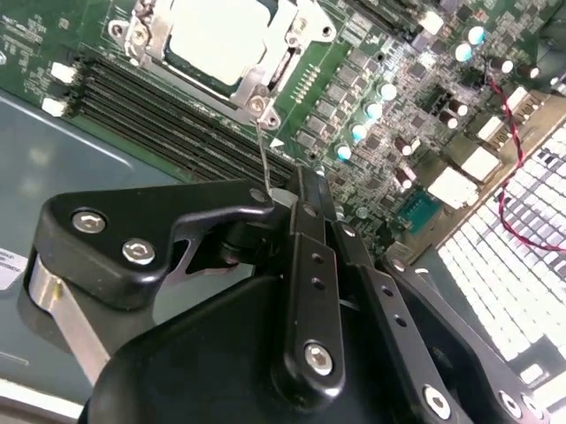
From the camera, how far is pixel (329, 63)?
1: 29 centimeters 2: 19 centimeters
2: 19 centimeters
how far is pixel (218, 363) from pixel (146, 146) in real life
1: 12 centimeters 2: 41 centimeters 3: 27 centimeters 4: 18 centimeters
4: 18 centimeters
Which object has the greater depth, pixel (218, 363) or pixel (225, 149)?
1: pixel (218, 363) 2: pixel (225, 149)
2: pixel (225, 149)
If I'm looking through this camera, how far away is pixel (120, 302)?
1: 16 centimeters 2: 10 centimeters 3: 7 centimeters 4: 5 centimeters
3: 7 centimeters
